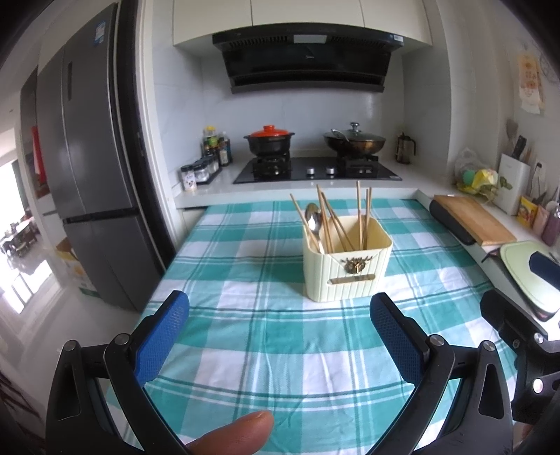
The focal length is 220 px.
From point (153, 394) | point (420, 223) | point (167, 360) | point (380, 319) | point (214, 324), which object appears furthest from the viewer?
point (420, 223)

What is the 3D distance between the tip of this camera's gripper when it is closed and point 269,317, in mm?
296

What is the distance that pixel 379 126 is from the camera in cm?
114.7

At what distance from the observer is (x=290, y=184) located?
0.844 meters

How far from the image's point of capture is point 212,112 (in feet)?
3.797

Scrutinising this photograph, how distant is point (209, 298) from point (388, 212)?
0.652m

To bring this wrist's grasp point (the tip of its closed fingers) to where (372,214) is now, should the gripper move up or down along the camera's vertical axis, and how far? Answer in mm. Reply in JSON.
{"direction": "up", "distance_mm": 96}

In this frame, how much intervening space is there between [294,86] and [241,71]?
308 millimetres

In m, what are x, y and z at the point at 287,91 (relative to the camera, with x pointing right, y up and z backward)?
(0.057, 0.835, -1.090)

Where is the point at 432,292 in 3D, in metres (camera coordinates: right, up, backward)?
(0.354, -0.138, -0.389)

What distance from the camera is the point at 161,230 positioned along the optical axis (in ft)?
2.779

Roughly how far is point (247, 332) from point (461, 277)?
539mm

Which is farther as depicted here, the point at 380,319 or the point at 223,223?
the point at 223,223

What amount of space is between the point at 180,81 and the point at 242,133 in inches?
20.76

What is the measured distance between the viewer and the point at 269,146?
958 mm

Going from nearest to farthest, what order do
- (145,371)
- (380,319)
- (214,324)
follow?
(145,371)
(380,319)
(214,324)

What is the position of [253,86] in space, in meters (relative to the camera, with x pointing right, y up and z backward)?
(-0.138, 0.810, -1.004)

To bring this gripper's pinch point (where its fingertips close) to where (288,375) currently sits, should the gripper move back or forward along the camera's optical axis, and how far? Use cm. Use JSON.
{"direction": "forward", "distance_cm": 15.9}

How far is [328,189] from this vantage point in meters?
0.796

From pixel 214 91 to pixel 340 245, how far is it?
3.970ft

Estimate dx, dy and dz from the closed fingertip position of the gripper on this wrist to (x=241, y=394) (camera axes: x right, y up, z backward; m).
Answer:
(-0.056, -0.216, -0.131)

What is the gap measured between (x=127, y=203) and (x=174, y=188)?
244mm

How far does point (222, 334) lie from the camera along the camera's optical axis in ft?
1.193

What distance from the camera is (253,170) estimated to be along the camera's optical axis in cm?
101.6

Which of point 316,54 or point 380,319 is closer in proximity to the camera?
point 380,319

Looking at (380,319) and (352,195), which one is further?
(352,195)

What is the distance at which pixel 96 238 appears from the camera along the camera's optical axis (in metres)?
0.919
